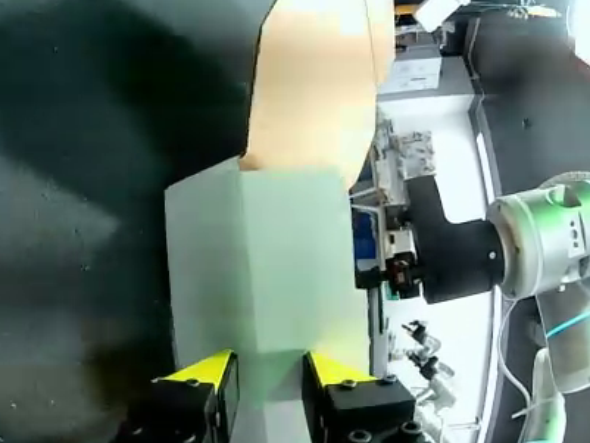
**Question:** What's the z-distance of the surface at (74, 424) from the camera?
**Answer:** 2.6 in.

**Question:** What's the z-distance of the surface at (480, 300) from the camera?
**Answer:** 163.2 in.

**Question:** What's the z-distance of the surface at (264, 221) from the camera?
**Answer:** 4.4 in.

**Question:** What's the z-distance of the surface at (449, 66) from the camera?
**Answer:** 166.5 in.

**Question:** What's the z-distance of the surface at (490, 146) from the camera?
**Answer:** 166.3 in.

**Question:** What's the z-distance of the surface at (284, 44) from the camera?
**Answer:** 4.4 in.

